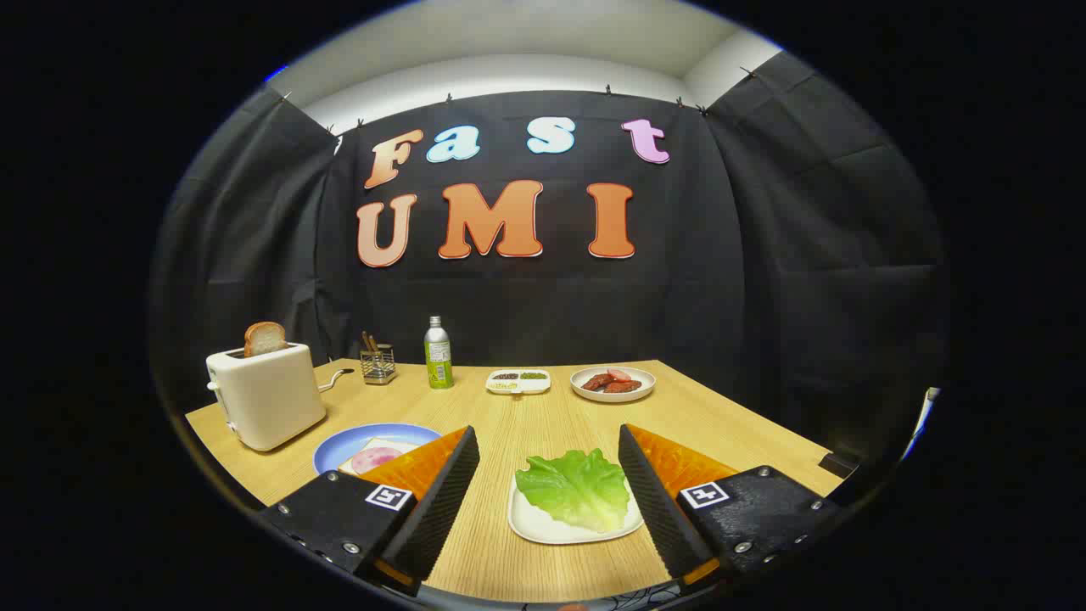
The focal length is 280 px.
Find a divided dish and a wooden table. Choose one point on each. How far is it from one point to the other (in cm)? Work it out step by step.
Divided dish: at (518, 381), depth ≈ 67.6 cm
Wooden table: at (543, 416), depth ≈ 50.5 cm
Difference across the image ≈ 7.4 cm
Depth difference = 67.6 − 50.5 = 17.1 cm
Straight-line distance = √(difference across the image² + depth difference²) = √(7.4² + 17.1²) = 18.6 cm
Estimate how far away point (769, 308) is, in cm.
72.5
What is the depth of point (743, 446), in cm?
30.0
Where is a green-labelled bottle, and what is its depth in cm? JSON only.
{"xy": [438, 354], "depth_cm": 63.0}
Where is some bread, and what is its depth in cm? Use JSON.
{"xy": [383, 447], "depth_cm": 29.2}
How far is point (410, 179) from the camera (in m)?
0.891
